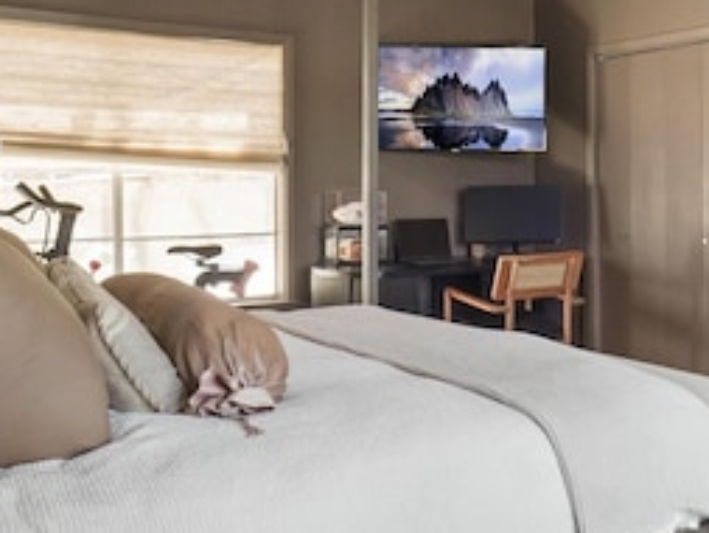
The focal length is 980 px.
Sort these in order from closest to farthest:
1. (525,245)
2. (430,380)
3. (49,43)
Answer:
(430,380)
(49,43)
(525,245)

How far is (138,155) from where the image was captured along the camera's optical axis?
5.28 metres

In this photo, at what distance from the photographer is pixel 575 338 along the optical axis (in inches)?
235

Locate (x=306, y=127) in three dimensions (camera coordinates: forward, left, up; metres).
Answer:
(5.62, 0.25, 0.78)

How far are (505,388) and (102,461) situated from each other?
2.60ft

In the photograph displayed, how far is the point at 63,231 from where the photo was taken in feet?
15.5

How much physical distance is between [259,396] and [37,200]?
3.01m

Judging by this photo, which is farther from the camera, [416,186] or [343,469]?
[416,186]

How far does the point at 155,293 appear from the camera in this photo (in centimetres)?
228

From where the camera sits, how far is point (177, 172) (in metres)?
5.42

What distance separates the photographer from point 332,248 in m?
5.61

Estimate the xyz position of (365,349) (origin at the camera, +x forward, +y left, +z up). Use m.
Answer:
(2.66, -0.04, -0.22)

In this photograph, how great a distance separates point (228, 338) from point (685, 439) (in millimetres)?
944

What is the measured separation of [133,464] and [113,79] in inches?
153

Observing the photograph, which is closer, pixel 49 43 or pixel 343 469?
pixel 343 469

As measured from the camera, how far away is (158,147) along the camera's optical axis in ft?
17.5

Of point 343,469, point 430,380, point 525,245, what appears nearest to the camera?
point 343,469

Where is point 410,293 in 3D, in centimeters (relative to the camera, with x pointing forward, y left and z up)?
(537, -32, -14)

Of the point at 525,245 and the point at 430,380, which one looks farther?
the point at 525,245

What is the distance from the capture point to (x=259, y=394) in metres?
1.92

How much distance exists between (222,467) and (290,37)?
13.9ft

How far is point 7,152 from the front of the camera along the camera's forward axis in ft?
16.6

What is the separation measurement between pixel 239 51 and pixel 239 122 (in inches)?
14.9
